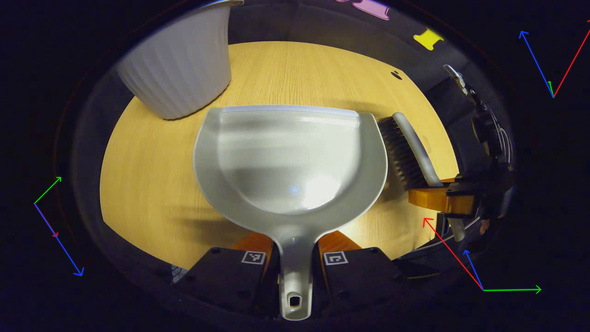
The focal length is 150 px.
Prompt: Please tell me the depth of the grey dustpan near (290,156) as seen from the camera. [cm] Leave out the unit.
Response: 15.2

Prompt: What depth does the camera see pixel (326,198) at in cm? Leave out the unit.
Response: 15.0

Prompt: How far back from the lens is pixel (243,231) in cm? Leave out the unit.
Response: 15.0

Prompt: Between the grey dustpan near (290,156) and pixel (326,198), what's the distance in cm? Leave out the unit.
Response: 6.2

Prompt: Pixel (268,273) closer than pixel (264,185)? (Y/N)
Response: Y.

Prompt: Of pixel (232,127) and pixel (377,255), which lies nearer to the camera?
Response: pixel (377,255)

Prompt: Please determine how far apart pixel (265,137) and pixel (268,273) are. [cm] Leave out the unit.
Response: 13.9

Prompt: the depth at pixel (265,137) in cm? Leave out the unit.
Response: 15.1

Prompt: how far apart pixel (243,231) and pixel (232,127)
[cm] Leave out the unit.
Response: 13.4

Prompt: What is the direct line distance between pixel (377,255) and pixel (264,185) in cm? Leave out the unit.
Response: 12.3

